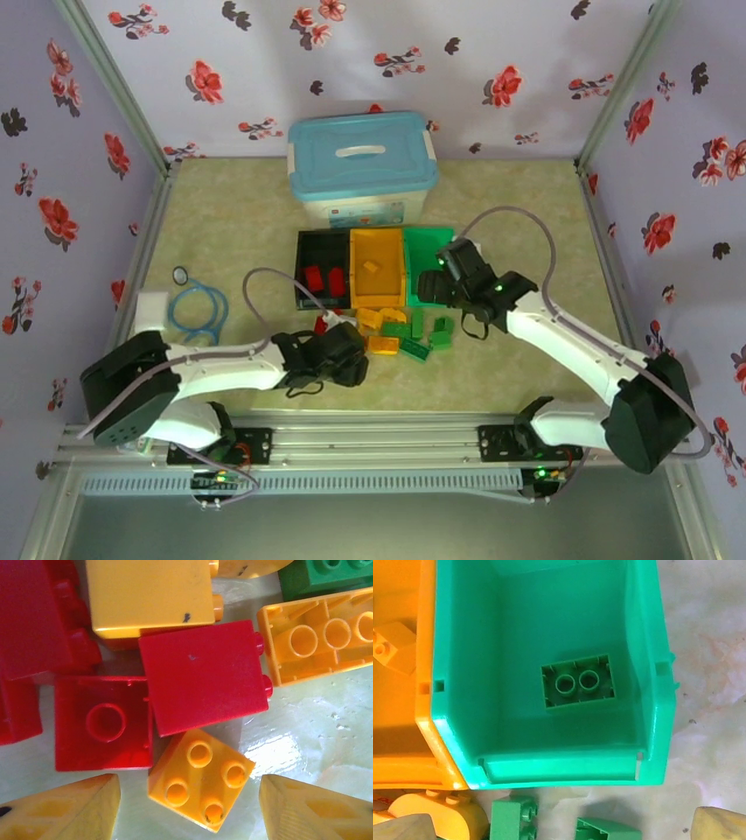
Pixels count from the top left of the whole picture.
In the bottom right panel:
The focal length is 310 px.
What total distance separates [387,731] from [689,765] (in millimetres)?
232

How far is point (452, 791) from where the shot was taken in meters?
0.217

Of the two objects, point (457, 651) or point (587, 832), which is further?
point (587, 832)

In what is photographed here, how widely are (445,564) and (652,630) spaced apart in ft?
0.398

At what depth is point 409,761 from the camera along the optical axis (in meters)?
0.195

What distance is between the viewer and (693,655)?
220 millimetres

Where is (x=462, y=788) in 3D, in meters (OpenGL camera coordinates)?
(-0.063, -0.057, -0.198)

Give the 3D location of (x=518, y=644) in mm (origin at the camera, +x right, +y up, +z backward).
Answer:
(-32, 43, -242)

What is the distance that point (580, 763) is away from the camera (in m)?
0.180

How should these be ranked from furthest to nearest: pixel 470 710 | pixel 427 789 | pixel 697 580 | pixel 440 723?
pixel 697 580 > pixel 427 789 > pixel 470 710 > pixel 440 723

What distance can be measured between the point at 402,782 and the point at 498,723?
7.5 cm

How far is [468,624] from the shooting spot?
0.626 ft

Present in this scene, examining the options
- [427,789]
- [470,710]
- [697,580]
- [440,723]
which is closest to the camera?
[440,723]

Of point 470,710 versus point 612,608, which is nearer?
point 470,710

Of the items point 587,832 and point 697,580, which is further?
point 697,580

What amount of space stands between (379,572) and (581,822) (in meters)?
0.244

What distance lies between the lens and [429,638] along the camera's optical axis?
0.170 metres

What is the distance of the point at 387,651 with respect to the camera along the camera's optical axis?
226mm

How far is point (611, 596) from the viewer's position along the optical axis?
9.30 inches

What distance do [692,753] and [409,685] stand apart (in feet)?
0.732

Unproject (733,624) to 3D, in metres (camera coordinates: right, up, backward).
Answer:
(0.123, 0.054, -0.219)

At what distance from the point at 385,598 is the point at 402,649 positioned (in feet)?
0.231

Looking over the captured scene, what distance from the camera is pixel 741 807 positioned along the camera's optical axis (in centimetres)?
19.6
